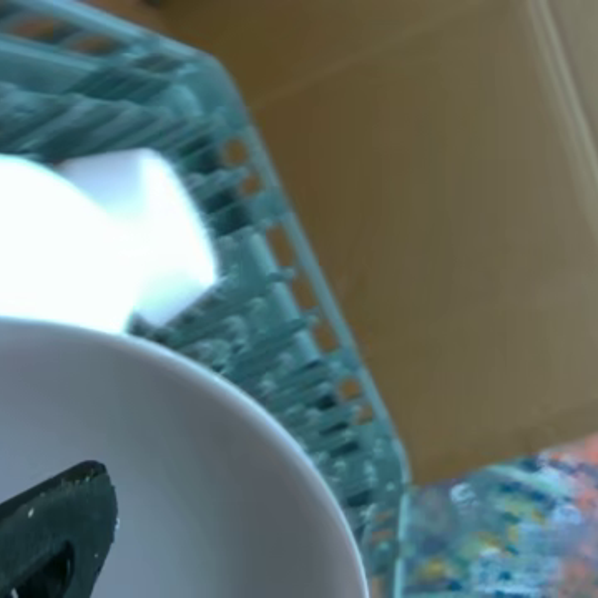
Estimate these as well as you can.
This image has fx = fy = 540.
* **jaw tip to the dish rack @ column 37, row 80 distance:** 402 mm
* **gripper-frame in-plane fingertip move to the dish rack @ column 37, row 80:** 231 mm to the left, then 46 mm up
